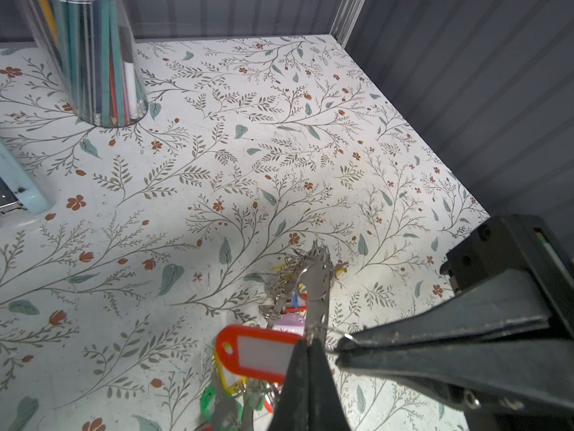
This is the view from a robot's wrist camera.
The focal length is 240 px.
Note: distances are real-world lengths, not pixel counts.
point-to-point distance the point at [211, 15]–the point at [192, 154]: 303 millimetres
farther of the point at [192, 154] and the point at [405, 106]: the point at [405, 106]
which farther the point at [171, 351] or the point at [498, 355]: the point at [171, 351]
